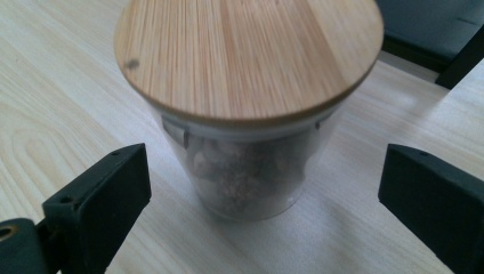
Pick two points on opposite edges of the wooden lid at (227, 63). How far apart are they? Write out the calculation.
True size ≈ 5.7 cm
Edge pixels: (118, 63), (373, 63)
Size in pixels = 373 - 118 = 255 px
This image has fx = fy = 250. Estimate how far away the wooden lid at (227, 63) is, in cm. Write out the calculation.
Depth = focal length × true size / size in pixels = 250 × 5.7 / 255 = 5.6 cm
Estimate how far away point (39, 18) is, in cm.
22.0
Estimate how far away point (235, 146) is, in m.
0.063
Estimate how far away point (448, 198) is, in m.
0.065
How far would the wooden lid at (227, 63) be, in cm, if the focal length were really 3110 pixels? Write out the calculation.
Depth = focal length × true size / size in pixels = 3110 × 5.7 / 255 = 69.5 cm
